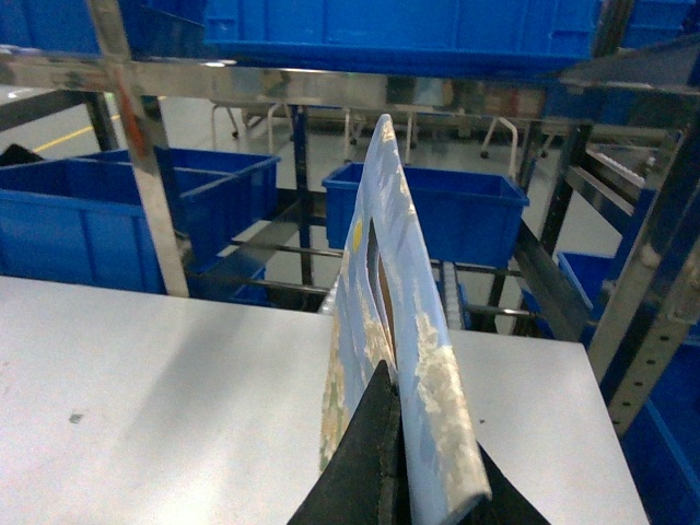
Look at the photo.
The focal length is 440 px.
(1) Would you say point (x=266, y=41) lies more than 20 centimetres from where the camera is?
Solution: Yes
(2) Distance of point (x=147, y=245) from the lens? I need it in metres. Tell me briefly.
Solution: The estimated depth of point (x=147, y=245) from the camera is 0.732 metres.
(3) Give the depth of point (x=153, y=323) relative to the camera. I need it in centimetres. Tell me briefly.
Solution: The camera sees point (x=153, y=323) at a depth of 63.0 centimetres.
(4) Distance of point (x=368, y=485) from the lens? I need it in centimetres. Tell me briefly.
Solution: In camera coordinates, point (x=368, y=485) has a depth of 6.4 centimetres.
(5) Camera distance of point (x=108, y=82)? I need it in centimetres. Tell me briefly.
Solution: The camera sees point (x=108, y=82) at a depth of 50.5 centimetres.
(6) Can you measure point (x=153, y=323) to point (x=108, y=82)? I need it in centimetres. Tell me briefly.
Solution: The direct distance between point (x=153, y=323) and point (x=108, y=82) works out to 31.9 centimetres.
